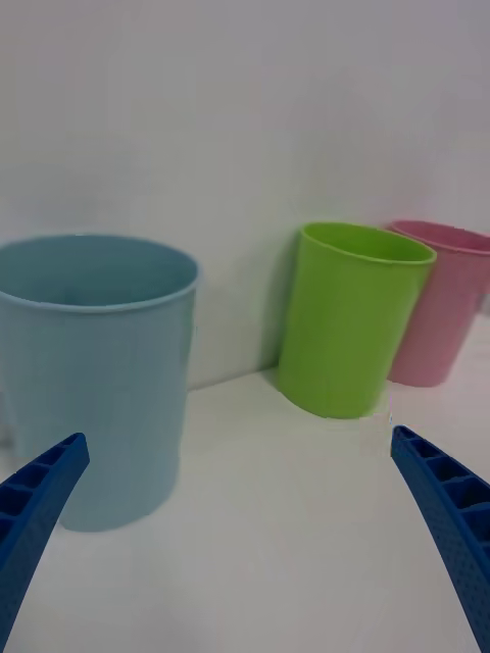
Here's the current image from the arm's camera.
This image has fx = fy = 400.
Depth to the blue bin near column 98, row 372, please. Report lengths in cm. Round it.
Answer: 27 cm
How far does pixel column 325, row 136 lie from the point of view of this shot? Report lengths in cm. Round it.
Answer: 48 cm
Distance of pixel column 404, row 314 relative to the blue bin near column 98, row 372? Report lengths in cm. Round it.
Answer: 36 cm
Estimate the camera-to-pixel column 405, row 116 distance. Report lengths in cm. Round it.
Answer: 53 cm
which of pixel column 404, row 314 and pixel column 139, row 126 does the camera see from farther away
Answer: Pixel column 404, row 314
